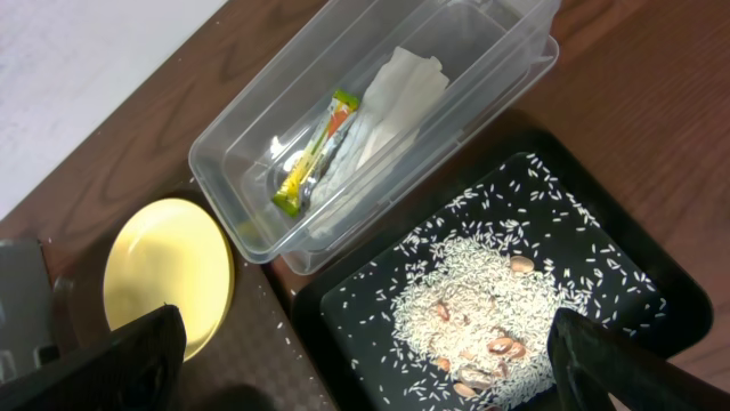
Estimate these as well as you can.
Would pulling the pale-yellow plate at x=168, y=264 to the right bring it closer to the centre of the photo?
yes
If this image were split down the middle into two tiles, which tile would lack the pale-yellow plate at x=168, y=264, left or right?
right
